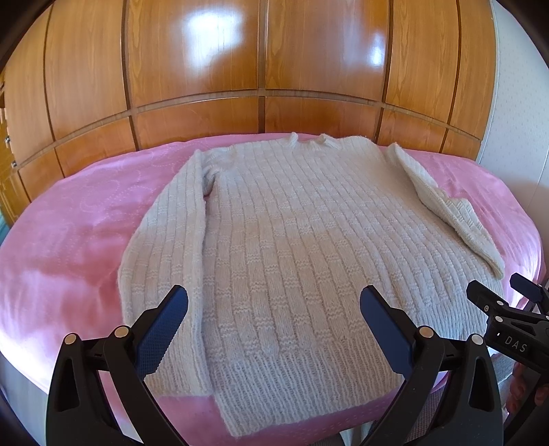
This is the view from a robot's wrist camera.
The depth at the glossy wooden wardrobe at column 261, row 69 is 439 millimetres.
Between the glossy wooden wardrobe at column 261, row 69 and pixel column 210, row 241, the distance is 483 millimetres.
Compared with pixel column 206, row 366, the cream knitted sweater at column 292, row 240 is farther from the lens by 104 millimetres.
The distance of pixel column 206, row 366 from the cream knitted sweater at column 292, row 240 is about 158 millimetres.
The camera sees pixel column 310, row 370 at a depth of 137 millimetres.
